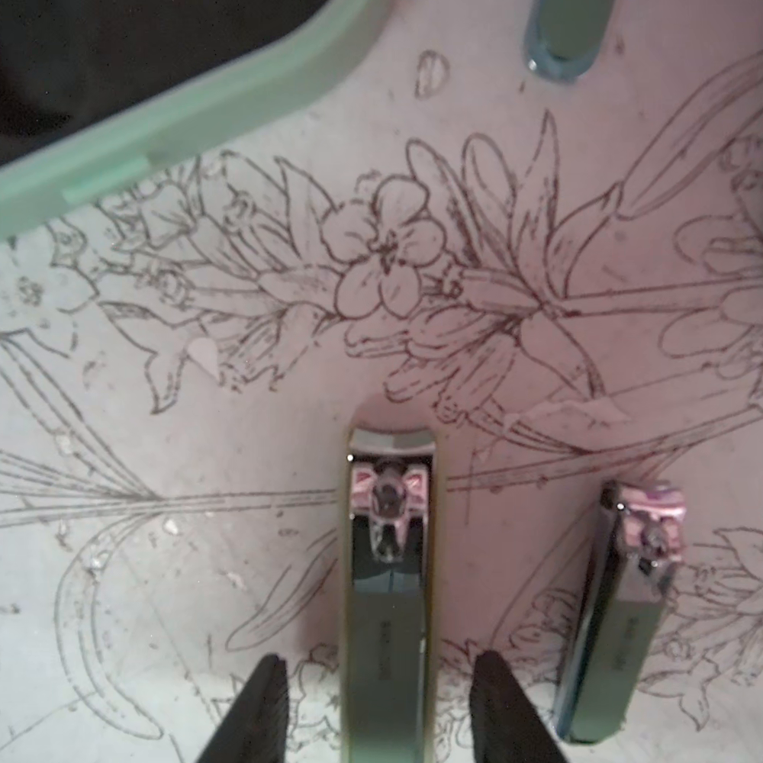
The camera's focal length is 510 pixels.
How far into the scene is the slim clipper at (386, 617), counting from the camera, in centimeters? 9.0 cm.
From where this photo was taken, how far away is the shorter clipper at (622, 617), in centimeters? 9.4 cm.
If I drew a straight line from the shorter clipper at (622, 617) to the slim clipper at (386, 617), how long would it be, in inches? 1.7 in.
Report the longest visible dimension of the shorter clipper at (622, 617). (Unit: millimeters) 54 mm.
